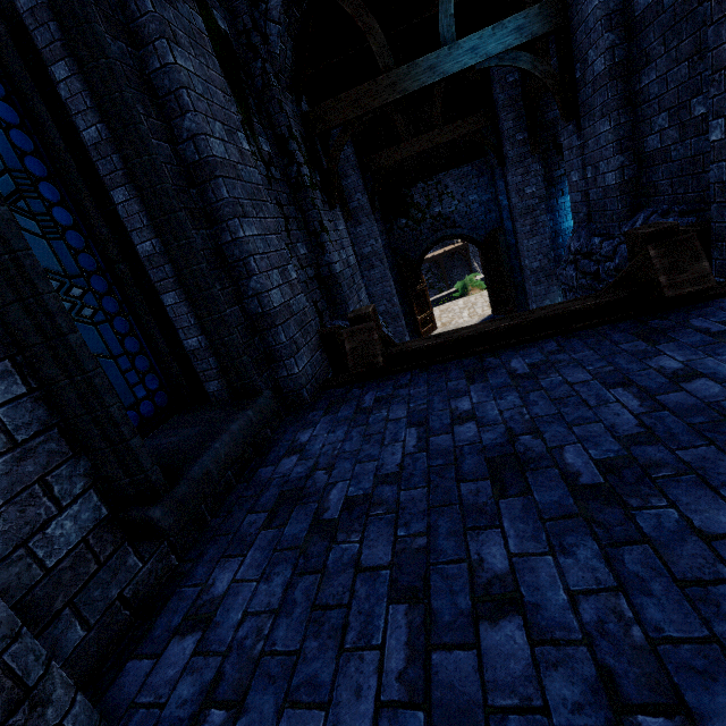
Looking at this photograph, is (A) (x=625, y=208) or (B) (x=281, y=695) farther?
(A) (x=625, y=208)

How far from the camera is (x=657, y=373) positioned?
2611 mm

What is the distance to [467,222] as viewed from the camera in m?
14.6

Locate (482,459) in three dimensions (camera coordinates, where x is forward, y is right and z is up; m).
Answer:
(2.34, 0.77, -0.62)

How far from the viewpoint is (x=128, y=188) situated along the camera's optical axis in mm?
2629

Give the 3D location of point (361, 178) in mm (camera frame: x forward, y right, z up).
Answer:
(11945, -56, 6066)

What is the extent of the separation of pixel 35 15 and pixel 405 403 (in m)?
3.78

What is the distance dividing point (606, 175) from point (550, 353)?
3.93 meters

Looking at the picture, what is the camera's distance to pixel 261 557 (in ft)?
7.05

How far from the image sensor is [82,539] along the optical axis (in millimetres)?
1828

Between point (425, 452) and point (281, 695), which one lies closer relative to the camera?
point (281, 695)

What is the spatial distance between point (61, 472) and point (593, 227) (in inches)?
302

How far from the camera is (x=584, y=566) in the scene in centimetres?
151

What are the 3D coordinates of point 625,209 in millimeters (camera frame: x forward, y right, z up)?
(5422, 3922, 2296)

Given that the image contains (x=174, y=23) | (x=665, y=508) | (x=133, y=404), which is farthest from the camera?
(x=174, y=23)

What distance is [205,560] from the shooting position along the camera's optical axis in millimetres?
2273

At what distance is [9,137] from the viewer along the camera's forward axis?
239 centimetres

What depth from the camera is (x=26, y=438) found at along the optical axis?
1.71m

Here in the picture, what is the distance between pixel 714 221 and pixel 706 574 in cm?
392

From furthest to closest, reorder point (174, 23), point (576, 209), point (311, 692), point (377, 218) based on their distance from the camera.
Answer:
point (377, 218)
point (576, 209)
point (174, 23)
point (311, 692)

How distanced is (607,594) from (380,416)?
2.14 m

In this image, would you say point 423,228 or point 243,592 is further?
point 423,228

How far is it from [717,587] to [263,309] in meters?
3.66
